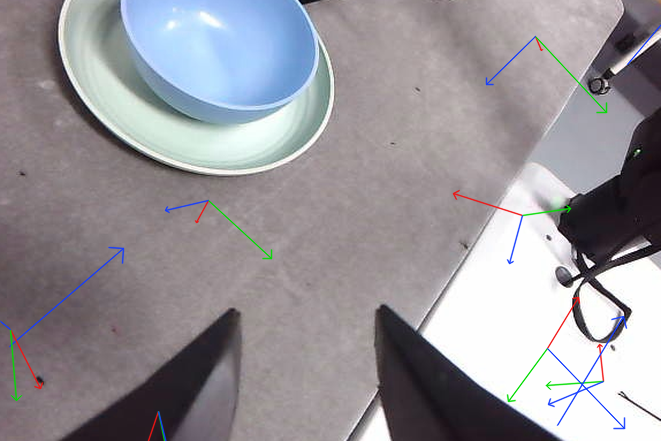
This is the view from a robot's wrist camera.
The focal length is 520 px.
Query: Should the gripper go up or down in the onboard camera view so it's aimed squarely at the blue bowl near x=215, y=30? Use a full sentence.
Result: In my own camera frame, to point at the blue bowl near x=215, y=30 I have to go up.
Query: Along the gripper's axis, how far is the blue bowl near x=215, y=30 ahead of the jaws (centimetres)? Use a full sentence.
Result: Counting only the direction the gripper points, the blue bowl near x=215, y=30 is ahead of the jaw tips by 33.8 centimeters.
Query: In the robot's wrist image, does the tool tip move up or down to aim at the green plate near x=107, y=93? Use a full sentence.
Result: As shown by the wrist cam, the gripper reaches the green plate near x=107, y=93 in aim by moving up.
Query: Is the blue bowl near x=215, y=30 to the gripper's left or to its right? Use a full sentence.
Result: To bring the tool in line with the blue bowl near x=215, y=30, nudge it left.
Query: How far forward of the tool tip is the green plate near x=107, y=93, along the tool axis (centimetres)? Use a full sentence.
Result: To be level with the green plate near x=107, y=93, the gripper must still advance 25.1 centimeters.
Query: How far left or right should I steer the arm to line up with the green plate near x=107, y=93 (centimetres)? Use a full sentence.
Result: The side offset from the fingertips to the green plate near x=107, y=93 works out to 13.8 centimeters left.
